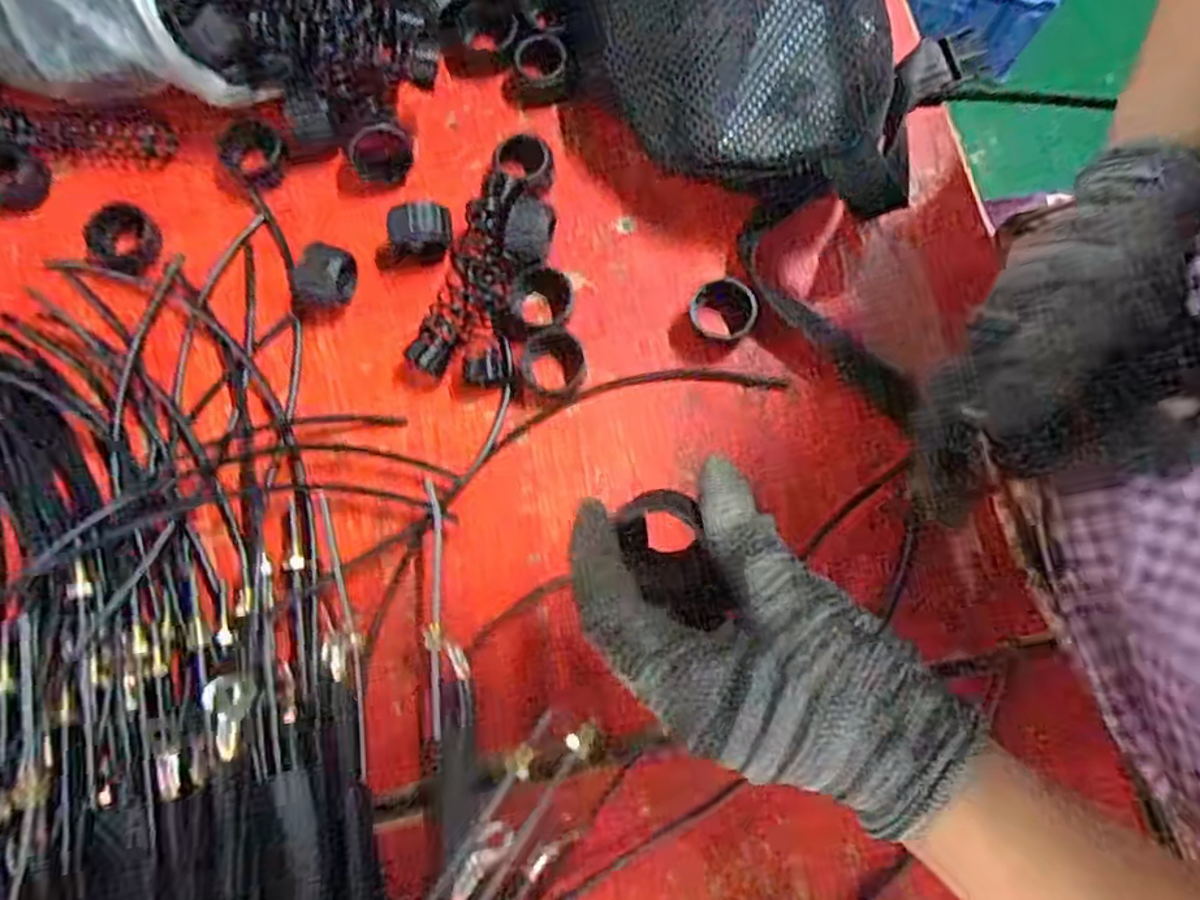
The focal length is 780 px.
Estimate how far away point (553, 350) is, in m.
0.38
